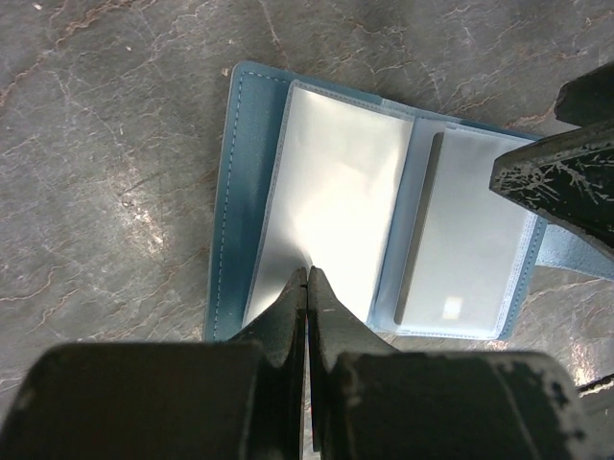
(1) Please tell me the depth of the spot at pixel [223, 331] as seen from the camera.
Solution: 15.8 centimetres.
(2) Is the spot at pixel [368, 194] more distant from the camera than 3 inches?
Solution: Yes.
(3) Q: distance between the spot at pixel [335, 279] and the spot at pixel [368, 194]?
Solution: 3.9 centimetres.
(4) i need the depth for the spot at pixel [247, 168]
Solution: 14.5 centimetres.
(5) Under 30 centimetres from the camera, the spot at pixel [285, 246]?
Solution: Yes.
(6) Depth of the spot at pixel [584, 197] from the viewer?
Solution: 10.2 centimetres.
